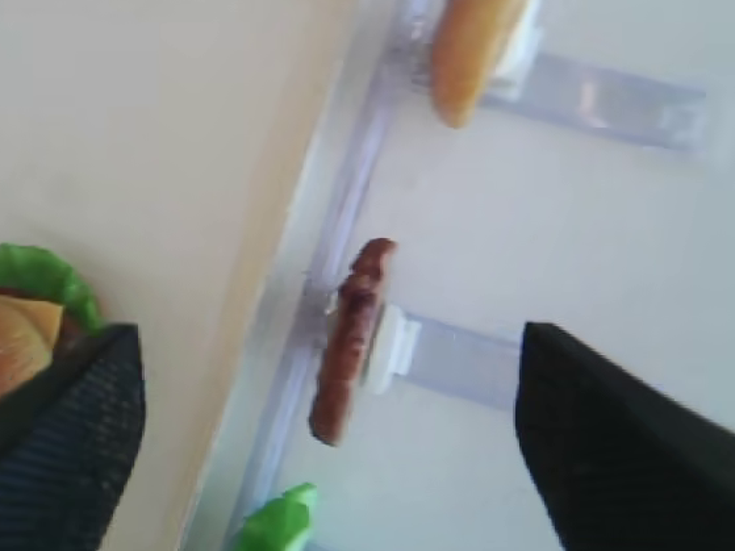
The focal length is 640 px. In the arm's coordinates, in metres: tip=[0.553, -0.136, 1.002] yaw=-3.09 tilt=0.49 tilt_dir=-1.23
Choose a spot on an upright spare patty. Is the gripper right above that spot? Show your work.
Upright spare patty: at (347, 339)
Spot straight below the gripper: (376, 329)
Error right in the image ≈ -0.010 m
Error up in the image ≈ -0.003 m
Image right, in the arm's axes = (cos(yaw), sin(yaw)) = (cos(-3.09), sin(-3.09)) = (-0.999, -0.052)
Image up, in the arm's axes = (-sin(yaw), cos(yaw)) = (0.052, -0.999)
Move = error right × image right + error up × image up = -0.010 × (-0.999, -0.052) + (-0.003) × (0.052, -0.999) = (0.010, 0.004) m
New position = tip + move = (0.553, -0.136) + (0.010, 0.004) = (0.563, -0.132) m
Distance to move = √(0.010² + 0.004²) = 0.011 m
Lined up (within 0.02 m)? 0.011 < 0.02, so yes
